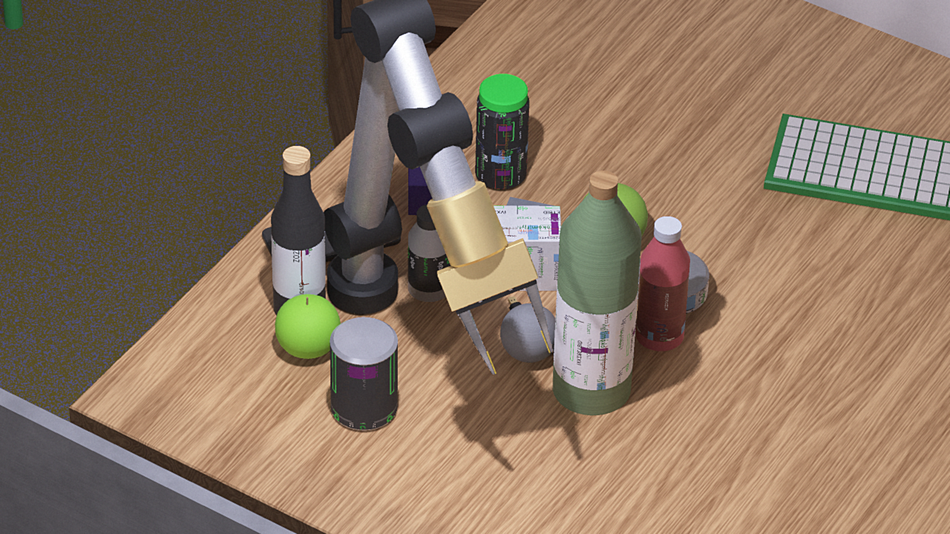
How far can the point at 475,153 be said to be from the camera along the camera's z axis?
166.18 inches

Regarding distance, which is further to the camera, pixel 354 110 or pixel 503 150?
pixel 354 110

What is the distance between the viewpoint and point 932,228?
4.14 m

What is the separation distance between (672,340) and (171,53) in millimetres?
1569

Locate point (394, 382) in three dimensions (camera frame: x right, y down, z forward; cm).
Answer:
(-8.8, 12.6, 385.1)

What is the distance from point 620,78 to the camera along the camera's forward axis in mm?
4329

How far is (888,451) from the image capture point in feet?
12.70

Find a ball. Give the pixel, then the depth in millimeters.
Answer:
(526, 334), 3914 millimeters

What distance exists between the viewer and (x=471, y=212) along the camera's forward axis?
3661 millimetres

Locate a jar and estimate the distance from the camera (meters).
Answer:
(502,131), 4.104 meters

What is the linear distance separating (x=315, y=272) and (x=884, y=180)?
71.0 cm

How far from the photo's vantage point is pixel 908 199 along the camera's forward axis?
13.625 feet

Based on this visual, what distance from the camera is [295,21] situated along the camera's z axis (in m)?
5.38

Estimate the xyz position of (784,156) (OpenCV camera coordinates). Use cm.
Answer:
(37.0, -13.3, 420.3)

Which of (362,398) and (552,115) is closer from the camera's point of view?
(362,398)

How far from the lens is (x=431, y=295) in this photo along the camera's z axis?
13.198 ft

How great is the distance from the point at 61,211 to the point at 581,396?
139.4cm

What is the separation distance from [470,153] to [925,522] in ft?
2.53
